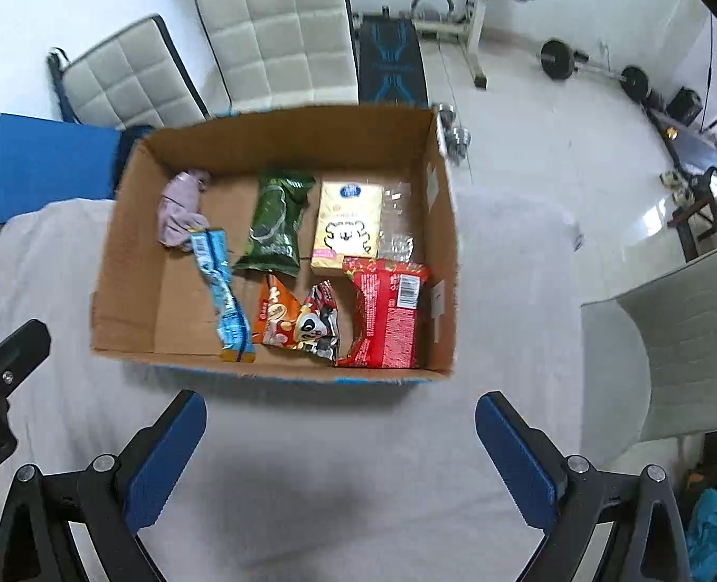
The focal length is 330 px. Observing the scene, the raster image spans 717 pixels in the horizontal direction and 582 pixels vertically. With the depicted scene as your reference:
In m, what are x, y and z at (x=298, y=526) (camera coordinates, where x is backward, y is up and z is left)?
(-0.278, -0.251, 0.061)

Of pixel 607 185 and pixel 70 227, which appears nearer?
pixel 70 227

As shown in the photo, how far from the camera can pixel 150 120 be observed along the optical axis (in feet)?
2.435

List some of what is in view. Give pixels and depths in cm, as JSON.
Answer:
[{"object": "snack packets", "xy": [284, 269], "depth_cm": 32.6}, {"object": "cardboard box", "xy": [269, 142], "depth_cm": 32.8}, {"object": "lilac cloth", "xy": [180, 208], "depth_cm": 33.1}]

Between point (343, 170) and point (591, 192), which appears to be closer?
point (343, 170)

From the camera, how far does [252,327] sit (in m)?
0.339

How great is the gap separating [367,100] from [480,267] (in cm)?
110.0

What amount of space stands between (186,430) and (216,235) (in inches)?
11.93

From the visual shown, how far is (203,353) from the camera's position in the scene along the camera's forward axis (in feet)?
1.082

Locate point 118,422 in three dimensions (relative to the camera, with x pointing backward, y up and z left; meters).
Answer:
(-0.309, -0.169, 0.307)

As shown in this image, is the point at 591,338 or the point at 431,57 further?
the point at 431,57

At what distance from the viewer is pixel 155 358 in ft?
0.807

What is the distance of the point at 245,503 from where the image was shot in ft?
0.936

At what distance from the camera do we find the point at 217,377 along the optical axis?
0.326 meters

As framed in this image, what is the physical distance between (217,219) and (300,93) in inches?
26.87

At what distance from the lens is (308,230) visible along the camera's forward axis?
1.195ft

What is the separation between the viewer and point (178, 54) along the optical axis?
610mm

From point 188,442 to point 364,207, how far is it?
268 mm
